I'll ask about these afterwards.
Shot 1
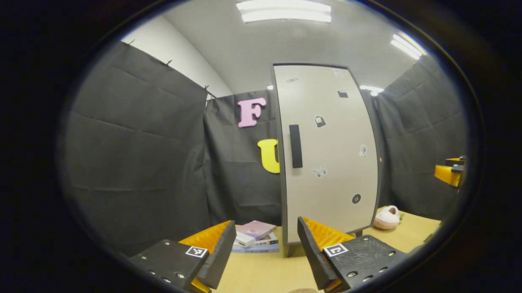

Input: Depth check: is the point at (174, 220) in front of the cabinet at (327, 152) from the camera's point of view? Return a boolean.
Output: False
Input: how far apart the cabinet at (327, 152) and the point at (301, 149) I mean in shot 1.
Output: About 93 millimeters.
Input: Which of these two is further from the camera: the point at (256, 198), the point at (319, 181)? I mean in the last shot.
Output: The point at (256, 198).
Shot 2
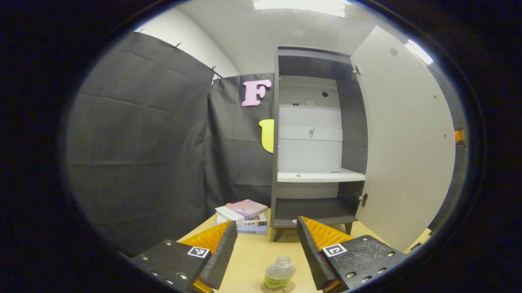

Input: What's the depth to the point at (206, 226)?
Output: About 560 millimeters.
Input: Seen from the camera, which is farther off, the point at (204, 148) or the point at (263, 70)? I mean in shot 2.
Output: The point at (263, 70).
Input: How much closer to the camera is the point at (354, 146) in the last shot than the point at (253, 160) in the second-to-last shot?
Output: 611 millimeters.
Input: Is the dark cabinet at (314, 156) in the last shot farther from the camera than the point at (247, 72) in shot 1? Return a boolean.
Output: False
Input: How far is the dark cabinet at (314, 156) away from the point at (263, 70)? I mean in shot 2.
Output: About 3251 millimeters.
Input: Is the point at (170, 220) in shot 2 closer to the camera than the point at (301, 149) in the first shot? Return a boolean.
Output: False
